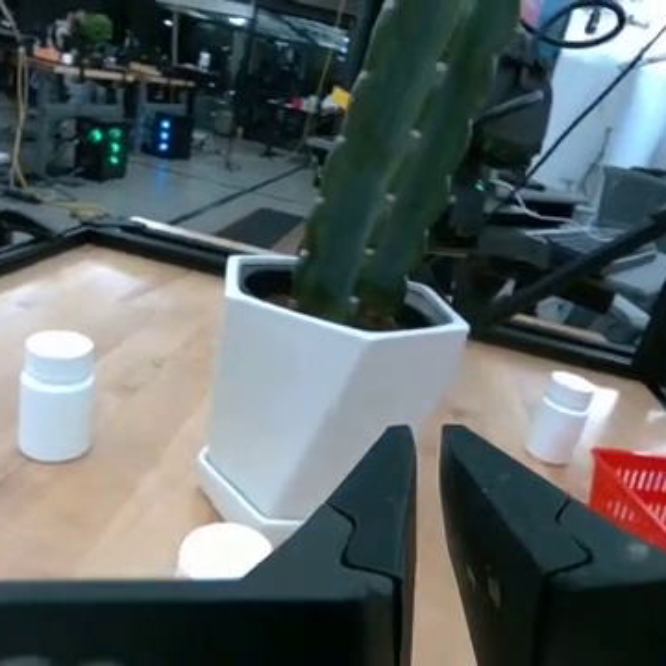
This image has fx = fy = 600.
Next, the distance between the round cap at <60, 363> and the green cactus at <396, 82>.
Roughly 23.7cm.
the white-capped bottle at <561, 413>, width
Something like 4.0cm.
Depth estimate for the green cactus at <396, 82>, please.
Depth: 27.4cm.
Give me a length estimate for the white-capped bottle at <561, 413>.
Maybe 7.6cm.
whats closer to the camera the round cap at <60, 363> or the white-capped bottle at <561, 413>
Pretty sure it's the round cap.
